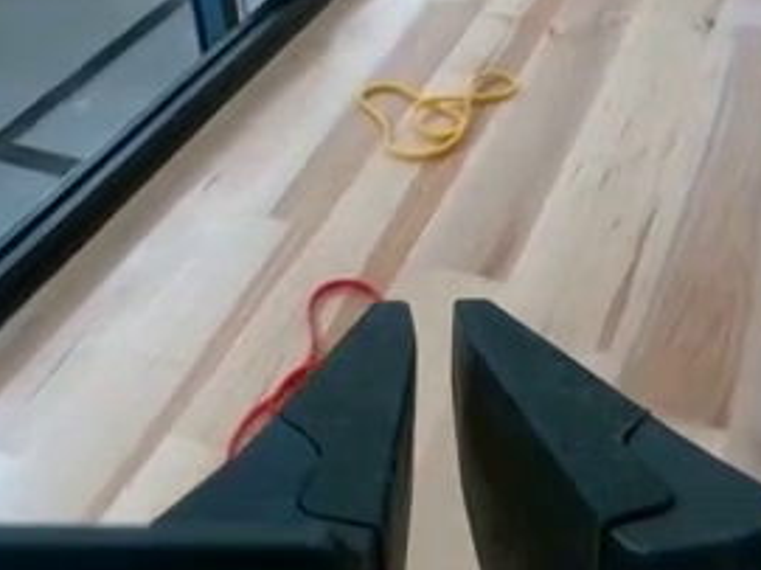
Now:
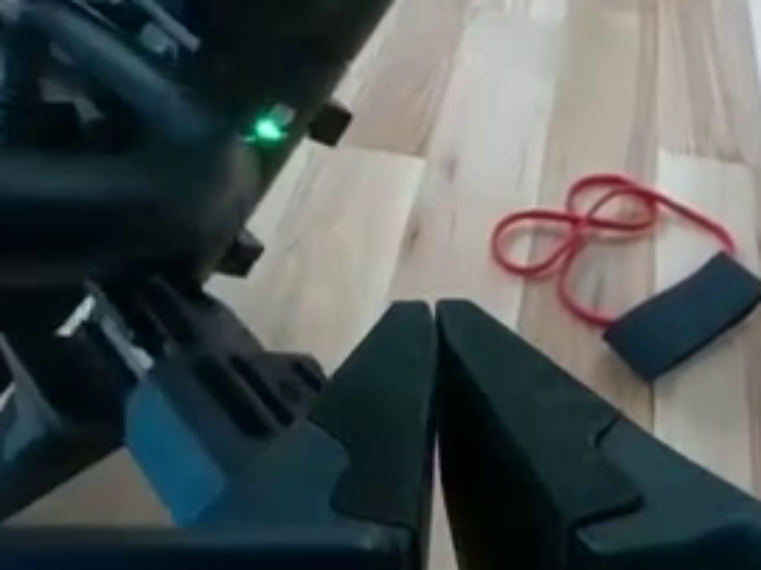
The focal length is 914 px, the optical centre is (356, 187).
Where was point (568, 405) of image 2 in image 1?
on the gripper
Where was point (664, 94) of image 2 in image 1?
out of view
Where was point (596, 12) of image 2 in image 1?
out of view
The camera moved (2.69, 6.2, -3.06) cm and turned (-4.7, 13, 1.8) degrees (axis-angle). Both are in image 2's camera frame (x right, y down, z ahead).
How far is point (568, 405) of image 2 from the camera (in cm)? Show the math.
In image 1: it moves with the camera, so can't triangulate
Estimated depth ≈ 7.7 cm
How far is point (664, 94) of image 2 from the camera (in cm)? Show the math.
In image 1: out of view, so can't triangulate
Estimated depth ≈ 38.9 cm
